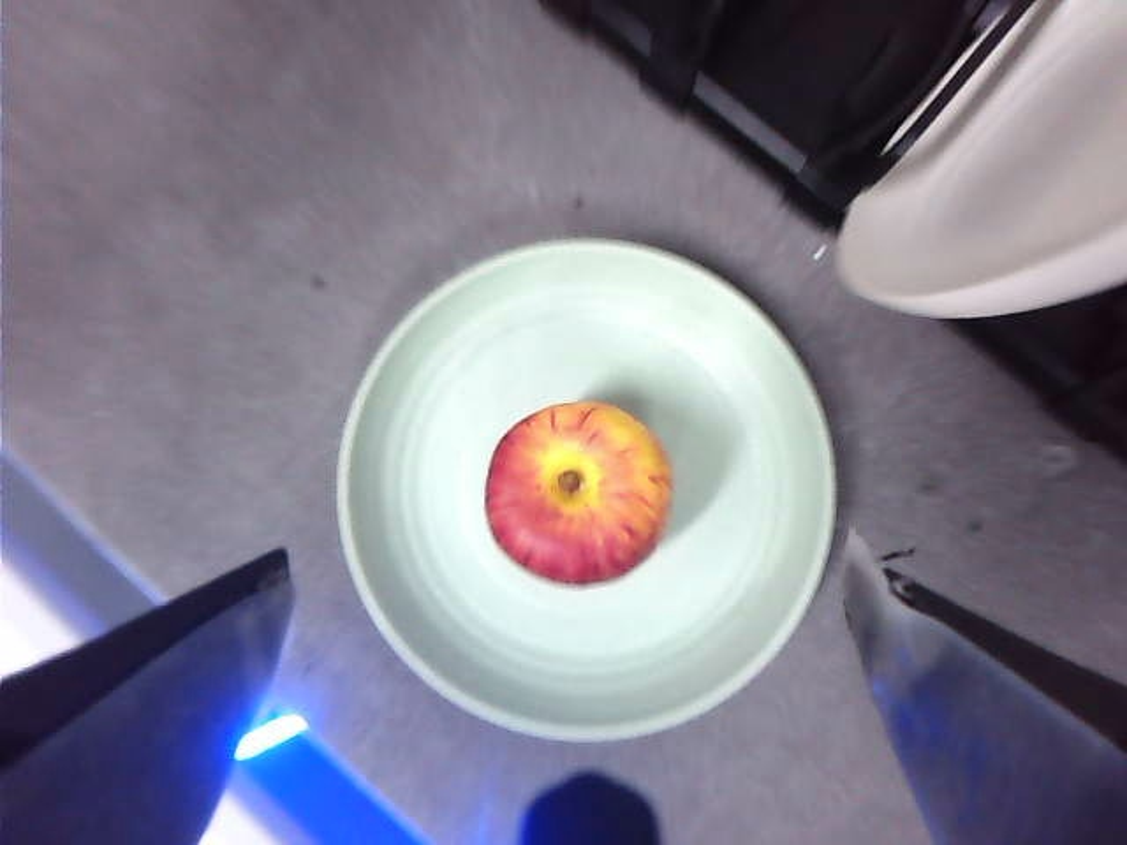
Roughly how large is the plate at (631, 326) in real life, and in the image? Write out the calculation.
Physical size ≈ 19.9 cm
Edge pixels: (586, 240), (586, 740)
Size in the image = 740 - 240 = 500 px
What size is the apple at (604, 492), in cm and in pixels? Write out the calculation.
Physical size ≈ 6.5 cm
Edge pixels: (486, 492), (670, 492)
Size in the image = 670 - 486 = 184 px
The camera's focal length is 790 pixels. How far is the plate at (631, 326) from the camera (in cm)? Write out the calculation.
Distance = focal length * physical size / size in the image = 790 * 19.9 / 500 = 31.4 cm
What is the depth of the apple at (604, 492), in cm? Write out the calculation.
Distance = focal length * physical size / size in the image = 790 * 6.5 / 184 = 27.9 cm
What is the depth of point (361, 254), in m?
0.354
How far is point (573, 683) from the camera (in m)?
0.329
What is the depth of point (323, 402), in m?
0.351
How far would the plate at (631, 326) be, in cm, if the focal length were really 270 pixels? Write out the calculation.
Distance = focal length * physical size / size in the image = 270 * 19.9 / 500 = 10.7 cm
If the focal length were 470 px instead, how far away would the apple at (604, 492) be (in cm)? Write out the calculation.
Distance = focal length * physical size / size in the image = 470 * 6.5 / 184 = 16.6 cm
